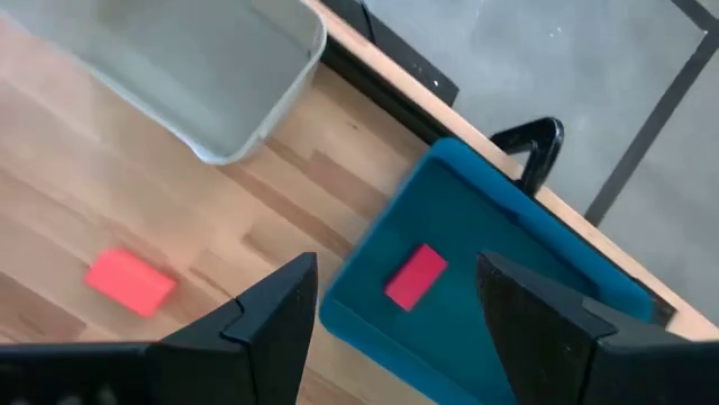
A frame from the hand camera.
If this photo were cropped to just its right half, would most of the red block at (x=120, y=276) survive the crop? No
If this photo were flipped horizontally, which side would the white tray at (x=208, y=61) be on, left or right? Right
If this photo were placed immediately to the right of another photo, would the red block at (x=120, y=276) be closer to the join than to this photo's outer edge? Yes
